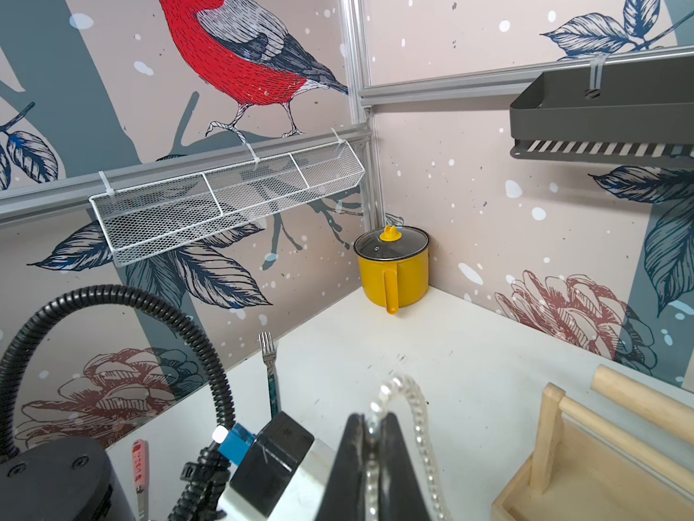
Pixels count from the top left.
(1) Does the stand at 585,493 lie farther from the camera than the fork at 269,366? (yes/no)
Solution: no
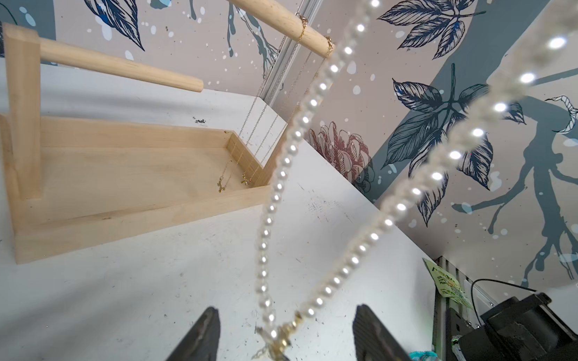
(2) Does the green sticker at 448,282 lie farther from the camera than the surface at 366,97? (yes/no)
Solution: no
